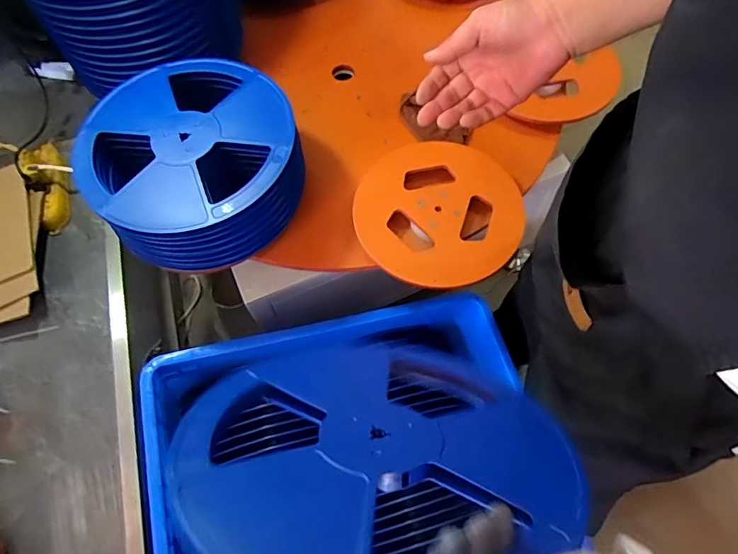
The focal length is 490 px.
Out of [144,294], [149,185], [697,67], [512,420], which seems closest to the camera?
[697,67]

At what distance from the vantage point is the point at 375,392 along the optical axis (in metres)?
0.471

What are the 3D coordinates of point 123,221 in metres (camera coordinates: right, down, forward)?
(-0.335, -0.076, 0.669)

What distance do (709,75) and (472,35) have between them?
223mm

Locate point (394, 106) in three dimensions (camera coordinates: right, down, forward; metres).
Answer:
(0.050, -0.338, 0.974)

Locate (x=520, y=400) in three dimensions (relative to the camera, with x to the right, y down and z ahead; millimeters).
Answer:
(150, 122, 484)

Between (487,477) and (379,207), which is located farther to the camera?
(379,207)

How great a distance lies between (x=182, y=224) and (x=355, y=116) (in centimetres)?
43.8

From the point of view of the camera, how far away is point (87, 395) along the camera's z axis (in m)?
0.763

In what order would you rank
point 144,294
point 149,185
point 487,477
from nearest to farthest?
point 487,477 → point 149,185 → point 144,294

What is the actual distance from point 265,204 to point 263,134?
104 mm

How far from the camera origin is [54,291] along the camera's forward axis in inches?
33.55

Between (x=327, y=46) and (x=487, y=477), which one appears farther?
(x=327, y=46)

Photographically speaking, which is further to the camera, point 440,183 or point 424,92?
point 440,183

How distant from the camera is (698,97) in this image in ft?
0.785

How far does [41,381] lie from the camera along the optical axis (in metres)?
0.773

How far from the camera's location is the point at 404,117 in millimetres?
927

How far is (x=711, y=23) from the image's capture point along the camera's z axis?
0.237m

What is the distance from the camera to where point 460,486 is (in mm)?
372

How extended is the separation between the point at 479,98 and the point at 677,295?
28.3cm

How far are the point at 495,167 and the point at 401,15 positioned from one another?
46.6 cm

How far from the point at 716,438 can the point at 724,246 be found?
0.233 meters

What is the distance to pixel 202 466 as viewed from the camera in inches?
14.23
